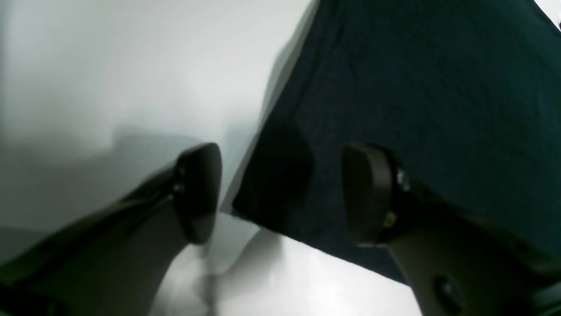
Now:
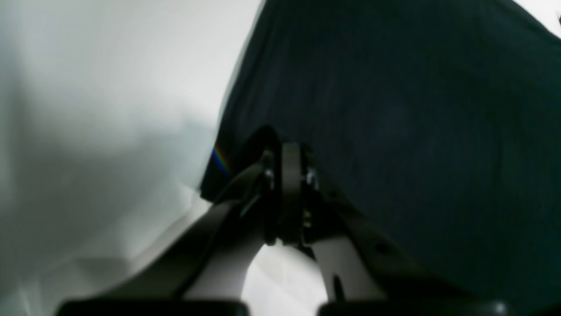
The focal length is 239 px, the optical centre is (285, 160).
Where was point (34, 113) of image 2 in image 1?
[6, 3]
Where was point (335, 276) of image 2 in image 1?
on the gripper
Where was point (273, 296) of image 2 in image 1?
out of view
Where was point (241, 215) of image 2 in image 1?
on the gripper
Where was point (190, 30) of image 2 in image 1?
out of view
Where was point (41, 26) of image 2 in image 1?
out of view
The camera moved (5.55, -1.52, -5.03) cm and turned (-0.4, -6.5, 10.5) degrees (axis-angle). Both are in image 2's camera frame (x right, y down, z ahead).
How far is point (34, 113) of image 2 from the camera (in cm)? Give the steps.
Same point in image 1: (6, 3)
Lens distortion: too large to triangulate
Depth by eye ≈ 16.7 cm
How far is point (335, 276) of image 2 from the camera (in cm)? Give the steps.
Same point in image 1: it moves with the camera, so can't triangulate
Depth by eye ≈ 7.7 cm
